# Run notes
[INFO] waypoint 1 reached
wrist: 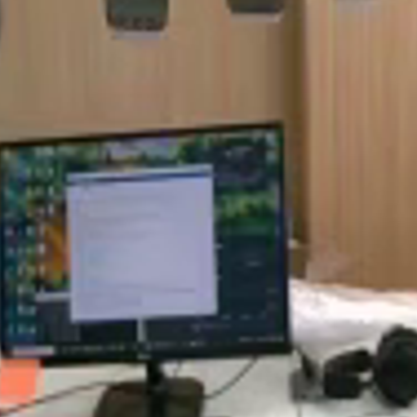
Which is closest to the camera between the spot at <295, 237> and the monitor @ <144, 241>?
The monitor @ <144, 241>.
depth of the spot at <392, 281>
It's roughly 273.7 centimetres from the lens.
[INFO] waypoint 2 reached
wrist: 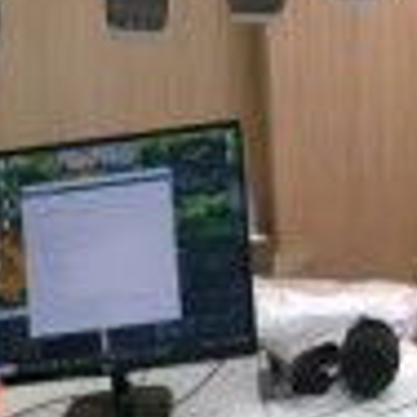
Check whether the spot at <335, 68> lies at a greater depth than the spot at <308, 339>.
yes
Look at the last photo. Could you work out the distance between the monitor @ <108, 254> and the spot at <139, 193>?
approx 10.2 centimetres
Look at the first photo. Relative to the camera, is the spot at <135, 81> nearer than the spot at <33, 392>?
no
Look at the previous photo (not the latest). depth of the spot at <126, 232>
Estimated at 113.8 centimetres.
